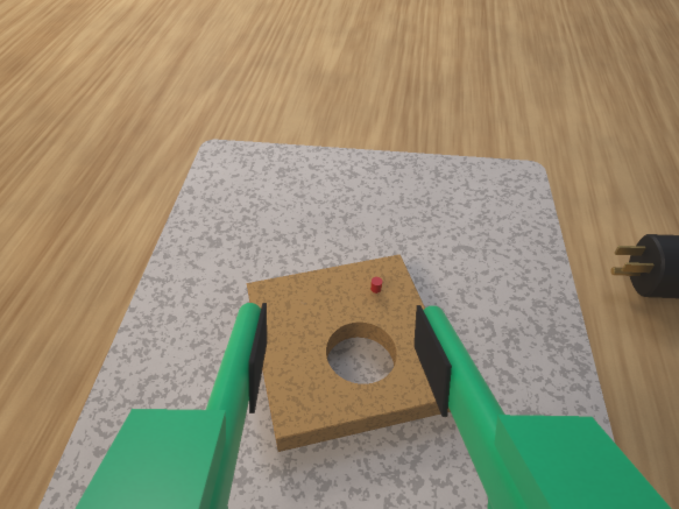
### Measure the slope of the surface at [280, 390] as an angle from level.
0°

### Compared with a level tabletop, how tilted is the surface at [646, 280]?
90°

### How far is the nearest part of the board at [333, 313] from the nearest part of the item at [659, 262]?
113 millimeters

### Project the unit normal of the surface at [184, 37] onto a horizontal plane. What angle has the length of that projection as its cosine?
90°

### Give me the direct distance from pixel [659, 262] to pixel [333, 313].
178 millimeters

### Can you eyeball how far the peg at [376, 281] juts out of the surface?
7 millimeters

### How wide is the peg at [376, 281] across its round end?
6 millimeters

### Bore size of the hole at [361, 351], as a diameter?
36 millimeters

